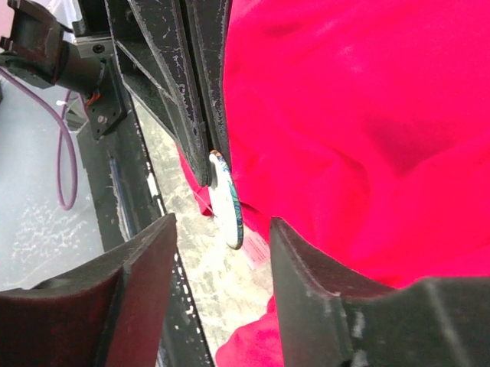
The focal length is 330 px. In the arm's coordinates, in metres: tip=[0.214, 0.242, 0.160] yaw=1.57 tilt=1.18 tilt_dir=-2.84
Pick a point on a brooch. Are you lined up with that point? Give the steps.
Brooch: at (224, 200)
Spot straight below the gripper: (333, 236)
Offset right in the picture: about 0.009 m (as if seen from straight overhead; perspective puts the point's pixel left of the landing spot)
Offset up in the picture: about 0.008 m
Picture right, in the arm's axes = (cos(yaw), sin(yaw)) = (cos(1.57), sin(1.57)) = (0.001, 1.000)
Picture up, in the arm's axes = (-sin(yaw), cos(yaw)) = (-1.000, 0.001)
Move = offset right * picture right + offset up * picture up = 0.009 * (0.001, 1.000) + 0.008 * (-1.000, 0.001) = (-0.008, 0.009) m
Goal = tip + move = (0.214, 0.242) + (-0.008, 0.009) = (0.206, 0.251) m
Length of the move = sqrt((-0.008)^2 + 0.009^2) = 0.012 m
Lined up (within 0.02 m)? 0.012 < 0.02, so yes
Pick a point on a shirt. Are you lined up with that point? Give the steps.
Shirt: at (402, 114)
Spot straight below the gripper: (333, 236)
Offset right in the picture: about 0.058 m
Offset up in the picture: about 0.089 m
Picture right, in the arm's axes = (cos(yaw), sin(yaw)) = (cos(1.57), sin(1.57)) = (0.001, 1.000)
Picture up, in the arm's axes = (-sin(yaw), cos(yaw)) = (-1.000, 0.001)
Move = offset right * picture right + offset up * picture up = 0.058 * (0.001, 1.000) + 0.089 * (-1.000, 0.001) = (-0.089, 0.058) m
Goal = tip + move = (0.214, 0.242) + (-0.089, 0.058) = (0.125, 0.300) m
Length of the move = sqrt((-0.089)^2 + 0.058^2) = 0.106 m
Lined up (within 0.02 m)? 0.106 >= 0.02, so no
